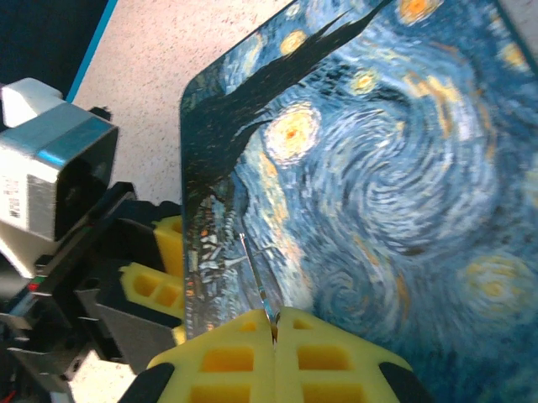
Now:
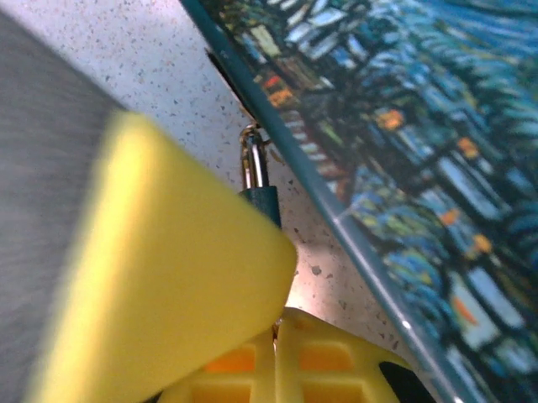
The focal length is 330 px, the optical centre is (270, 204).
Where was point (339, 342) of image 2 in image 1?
on the gripper
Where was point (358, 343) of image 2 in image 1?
on the gripper
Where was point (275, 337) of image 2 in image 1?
on the gripper
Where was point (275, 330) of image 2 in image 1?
on the gripper
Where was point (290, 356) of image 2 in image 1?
on the gripper
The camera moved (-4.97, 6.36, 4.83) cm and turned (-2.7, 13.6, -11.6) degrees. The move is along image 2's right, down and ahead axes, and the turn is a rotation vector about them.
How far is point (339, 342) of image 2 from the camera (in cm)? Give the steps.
Same point in image 1: it moves with the camera, so can't triangulate
Depth ≈ 7.1 cm
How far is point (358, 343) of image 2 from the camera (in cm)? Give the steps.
Same point in image 1: it moves with the camera, so can't triangulate
Depth ≈ 7.0 cm
